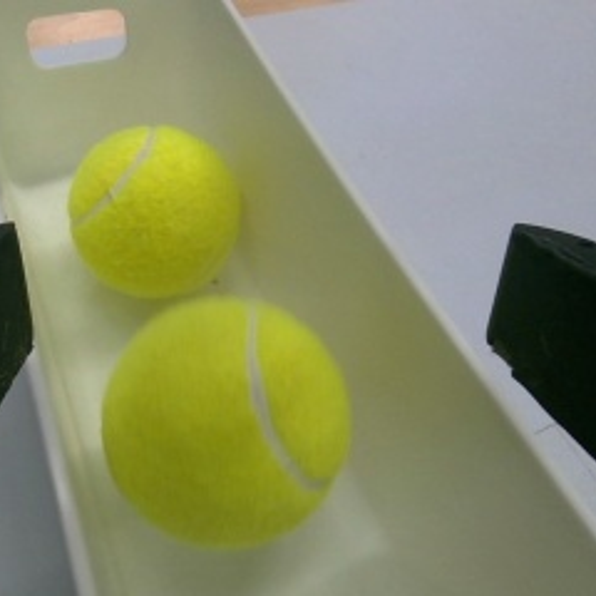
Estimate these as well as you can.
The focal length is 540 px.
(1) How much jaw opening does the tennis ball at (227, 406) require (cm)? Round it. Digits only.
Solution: 7
